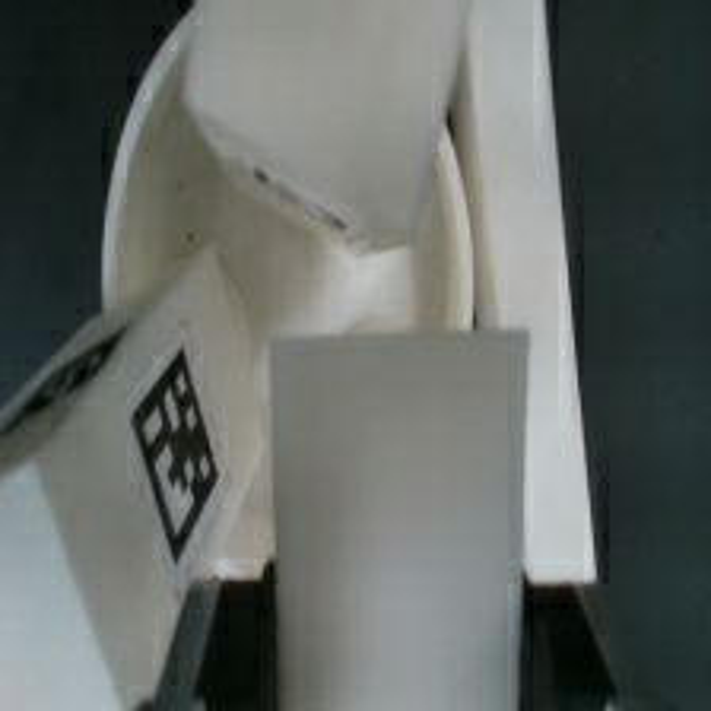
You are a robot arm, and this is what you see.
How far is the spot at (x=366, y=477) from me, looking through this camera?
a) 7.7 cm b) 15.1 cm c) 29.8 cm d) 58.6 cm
a)
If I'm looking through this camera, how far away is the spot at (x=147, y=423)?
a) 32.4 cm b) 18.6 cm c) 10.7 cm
c)
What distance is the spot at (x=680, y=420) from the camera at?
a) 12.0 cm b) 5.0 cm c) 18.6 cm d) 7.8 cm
c)
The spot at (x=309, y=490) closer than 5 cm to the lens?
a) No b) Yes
a)
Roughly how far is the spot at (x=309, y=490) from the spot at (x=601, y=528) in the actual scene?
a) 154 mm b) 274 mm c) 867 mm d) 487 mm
a)
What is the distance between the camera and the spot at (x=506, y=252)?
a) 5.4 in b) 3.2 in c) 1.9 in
a)
